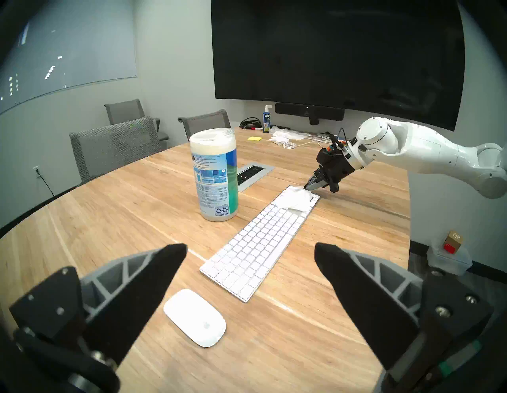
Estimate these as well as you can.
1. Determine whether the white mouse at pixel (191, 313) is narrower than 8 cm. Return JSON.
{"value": true}
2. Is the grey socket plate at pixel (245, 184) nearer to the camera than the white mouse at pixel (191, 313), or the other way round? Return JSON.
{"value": "white mouse"}
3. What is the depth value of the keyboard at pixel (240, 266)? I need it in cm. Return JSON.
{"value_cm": 37.5}
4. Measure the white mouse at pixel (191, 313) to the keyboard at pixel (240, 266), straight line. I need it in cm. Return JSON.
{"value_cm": 12.5}
